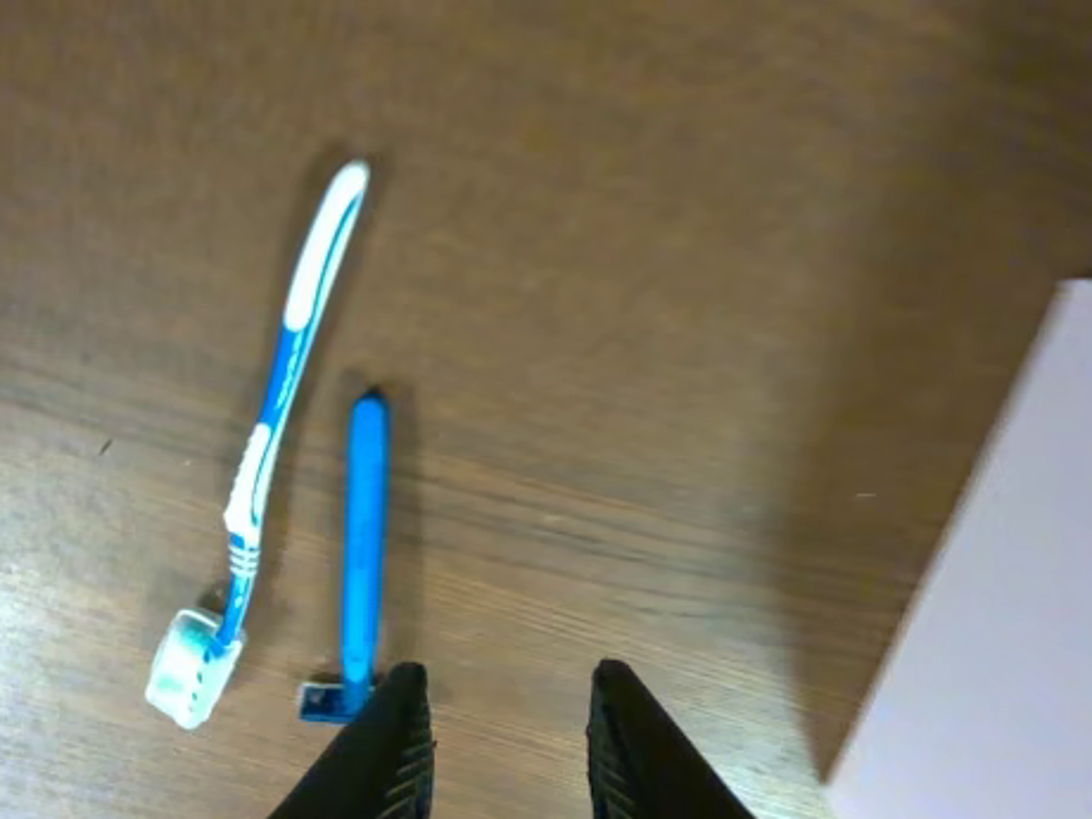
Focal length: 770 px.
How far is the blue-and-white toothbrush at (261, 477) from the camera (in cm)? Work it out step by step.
True span ≈ 18.2 cm
Endpoints: (174, 720), (367, 182)
Span in the image = √((367 − 174)² + (720 − 182)²) = 572 px
Distance from the camera = focal length × true span / span in the image = 770 × 18.2 / 572 = 24.5 cm
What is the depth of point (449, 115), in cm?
21.5
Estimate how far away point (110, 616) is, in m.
0.260
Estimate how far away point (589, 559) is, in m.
0.251
